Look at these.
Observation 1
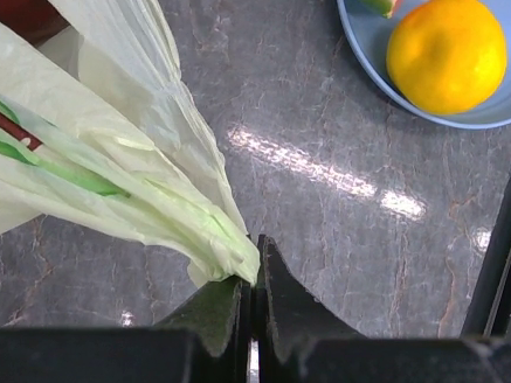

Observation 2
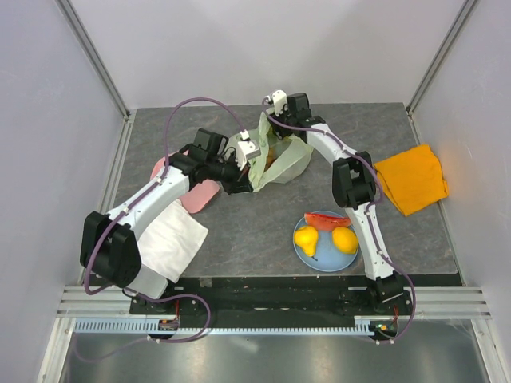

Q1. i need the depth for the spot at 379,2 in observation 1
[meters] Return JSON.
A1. {"estimate_m": 0.268}

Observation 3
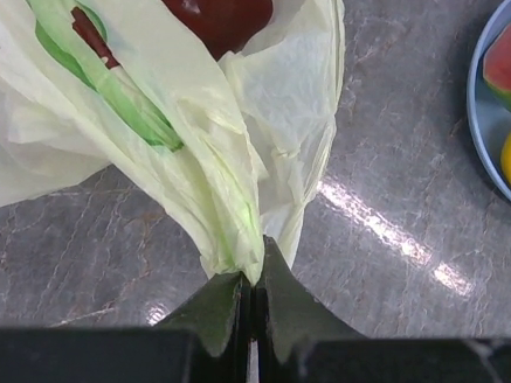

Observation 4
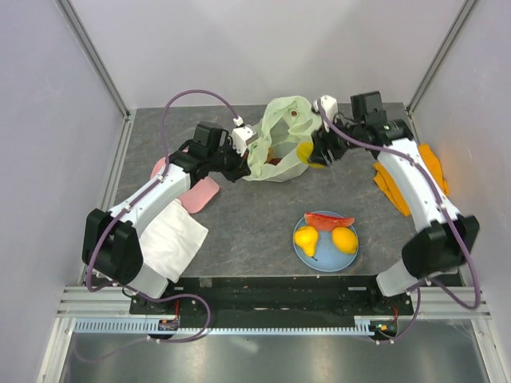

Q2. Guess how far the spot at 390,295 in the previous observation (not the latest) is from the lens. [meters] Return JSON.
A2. {"estimate_m": 0.324}

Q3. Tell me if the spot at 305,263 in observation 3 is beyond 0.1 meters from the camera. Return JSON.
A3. {"estimate": true}

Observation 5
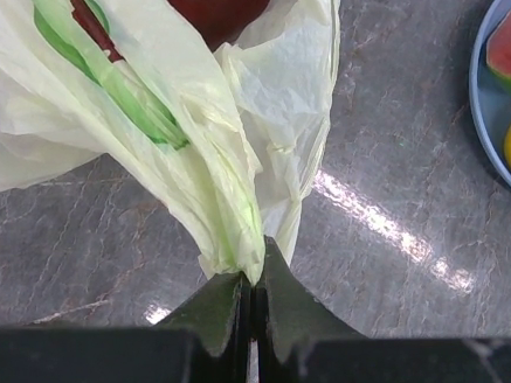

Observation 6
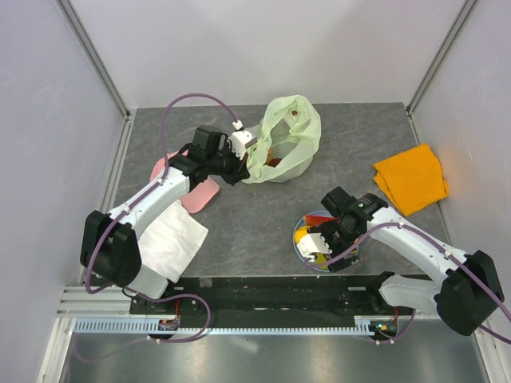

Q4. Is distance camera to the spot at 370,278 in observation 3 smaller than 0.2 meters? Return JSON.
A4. {"estimate": false}

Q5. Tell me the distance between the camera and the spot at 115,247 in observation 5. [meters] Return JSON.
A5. {"estimate_m": 0.296}

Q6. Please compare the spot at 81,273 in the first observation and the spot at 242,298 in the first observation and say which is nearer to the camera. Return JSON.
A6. {"estimate": "spot at 242,298 in the first observation"}

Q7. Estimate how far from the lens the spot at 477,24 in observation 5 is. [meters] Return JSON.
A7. {"estimate_m": 0.335}

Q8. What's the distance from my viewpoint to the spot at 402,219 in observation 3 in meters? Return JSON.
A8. {"estimate_m": 0.328}

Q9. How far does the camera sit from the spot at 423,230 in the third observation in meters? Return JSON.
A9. {"estimate_m": 0.330}

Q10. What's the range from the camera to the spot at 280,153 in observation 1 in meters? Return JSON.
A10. {"estimate_m": 0.315}

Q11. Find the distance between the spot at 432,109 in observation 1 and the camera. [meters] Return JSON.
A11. {"estimate_m": 0.295}

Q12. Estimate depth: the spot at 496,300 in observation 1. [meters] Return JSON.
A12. {"estimate_m": 0.352}

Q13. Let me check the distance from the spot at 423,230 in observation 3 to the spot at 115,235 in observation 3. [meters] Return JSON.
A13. {"estimate_m": 0.215}

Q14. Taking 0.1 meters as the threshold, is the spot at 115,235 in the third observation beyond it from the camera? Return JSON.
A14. {"estimate": true}

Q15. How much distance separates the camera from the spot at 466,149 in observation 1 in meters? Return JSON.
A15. {"estimate_m": 0.347}

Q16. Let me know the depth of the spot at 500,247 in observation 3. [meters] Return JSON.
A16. {"estimate_m": 0.337}

